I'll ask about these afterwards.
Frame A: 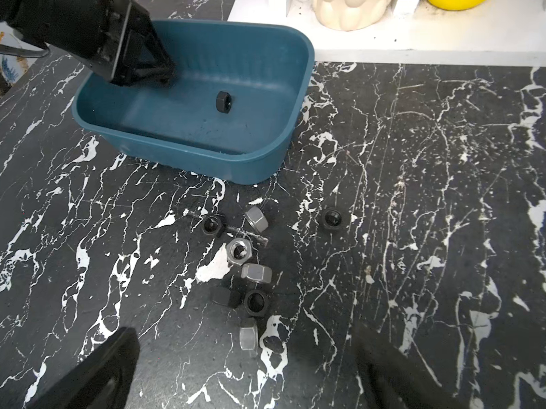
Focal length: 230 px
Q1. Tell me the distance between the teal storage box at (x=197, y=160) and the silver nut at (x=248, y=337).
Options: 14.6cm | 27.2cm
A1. 14.6cm

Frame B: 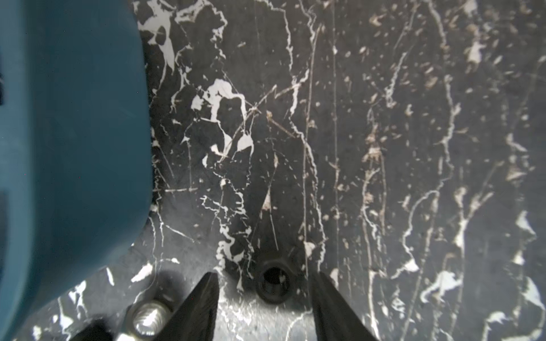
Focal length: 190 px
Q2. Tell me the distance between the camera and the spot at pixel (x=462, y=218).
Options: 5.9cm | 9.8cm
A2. 9.8cm

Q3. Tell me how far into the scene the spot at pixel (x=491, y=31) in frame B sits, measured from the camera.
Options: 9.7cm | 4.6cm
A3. 9.7cm

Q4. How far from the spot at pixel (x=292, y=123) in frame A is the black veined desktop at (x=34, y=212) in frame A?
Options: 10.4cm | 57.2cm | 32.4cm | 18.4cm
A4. 32.4cm

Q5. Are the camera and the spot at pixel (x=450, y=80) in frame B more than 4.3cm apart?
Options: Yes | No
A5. Yes

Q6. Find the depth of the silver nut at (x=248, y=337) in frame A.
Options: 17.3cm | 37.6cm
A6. 17.3cm

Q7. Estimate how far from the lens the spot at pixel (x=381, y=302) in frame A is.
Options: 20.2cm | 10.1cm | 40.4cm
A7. 20.2cm

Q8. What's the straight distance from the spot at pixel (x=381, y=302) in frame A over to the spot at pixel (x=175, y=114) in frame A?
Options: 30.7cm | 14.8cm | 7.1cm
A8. 30.7cm

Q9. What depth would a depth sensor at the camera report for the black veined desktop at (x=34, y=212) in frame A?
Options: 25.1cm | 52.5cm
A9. 25.1cm

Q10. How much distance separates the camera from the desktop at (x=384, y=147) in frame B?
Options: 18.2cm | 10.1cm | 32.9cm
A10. 10.1cm

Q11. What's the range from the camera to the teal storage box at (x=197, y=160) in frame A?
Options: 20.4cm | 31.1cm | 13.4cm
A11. 20.4cm

